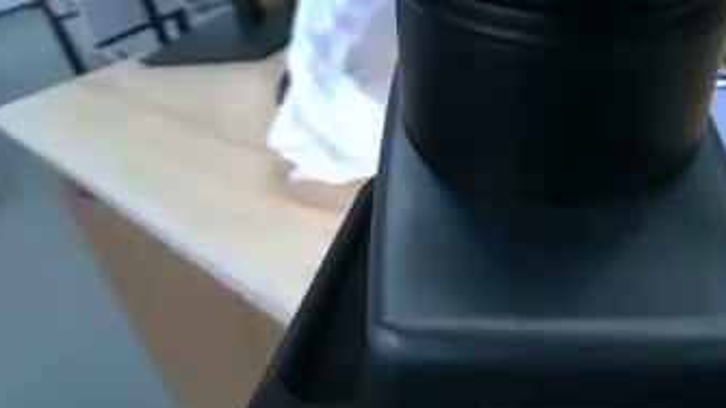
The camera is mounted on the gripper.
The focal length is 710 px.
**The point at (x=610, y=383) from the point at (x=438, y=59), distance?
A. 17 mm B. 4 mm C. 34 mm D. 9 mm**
C. 34 mm

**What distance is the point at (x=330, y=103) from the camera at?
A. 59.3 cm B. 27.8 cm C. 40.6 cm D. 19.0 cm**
A. 59.3 cm

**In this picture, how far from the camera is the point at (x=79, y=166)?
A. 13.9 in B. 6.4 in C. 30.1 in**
C. 30.1 in

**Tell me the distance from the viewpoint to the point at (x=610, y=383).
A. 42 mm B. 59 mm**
B. 59 mm

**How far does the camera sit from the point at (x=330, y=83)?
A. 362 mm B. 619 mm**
B. 619 mm

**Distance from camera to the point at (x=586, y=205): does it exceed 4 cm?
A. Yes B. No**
A. Yes

